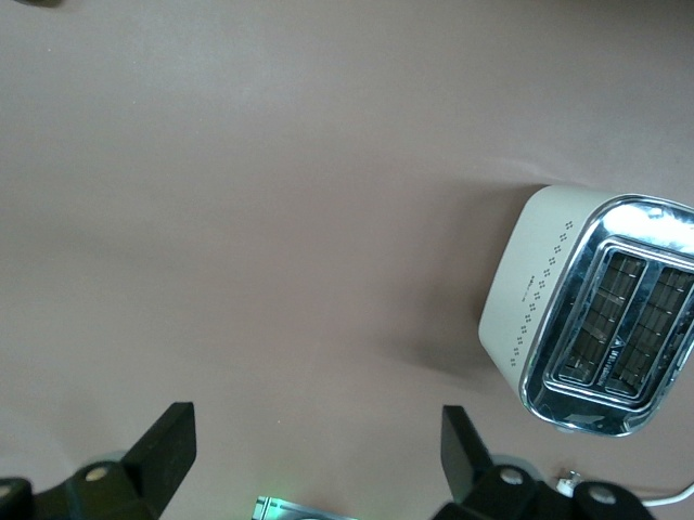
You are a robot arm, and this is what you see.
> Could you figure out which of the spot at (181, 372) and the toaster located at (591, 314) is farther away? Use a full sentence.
Measured from the camera, the farther of the spot at (181, 372) and the toaster located at (591, 314) is the spot at (181, 372).
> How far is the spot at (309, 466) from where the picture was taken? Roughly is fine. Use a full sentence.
Along the camera's viewing axis, the spot at (309, 466) is 0.66 m out.
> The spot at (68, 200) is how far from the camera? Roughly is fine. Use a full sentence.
The spot at (68, 200) has a depth from the camera of 0.56 m.
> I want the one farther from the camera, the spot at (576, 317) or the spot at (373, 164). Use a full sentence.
Of the spot at (576, 317) and the spot at (373, 164), the camera is farther from the spot at (373, 164).
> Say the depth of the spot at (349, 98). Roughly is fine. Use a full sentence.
The spot at (349, 98) sits 0.53 m from the camera.
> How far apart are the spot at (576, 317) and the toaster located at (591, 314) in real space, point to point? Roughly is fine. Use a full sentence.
The spot at (576, 317) and the toaster located at (591, 314) sit about 0.05 m from each other.
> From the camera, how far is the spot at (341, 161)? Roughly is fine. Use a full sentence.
The estimated depth of the spot at (341, 161) from the camera is 0.55 m.
